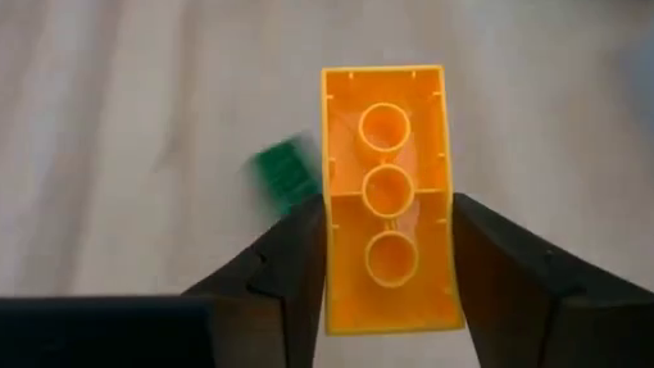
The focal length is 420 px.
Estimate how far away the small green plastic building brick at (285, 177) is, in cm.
20.6
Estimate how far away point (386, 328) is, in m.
0.096
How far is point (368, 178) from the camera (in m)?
0.100
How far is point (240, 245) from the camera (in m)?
0.214
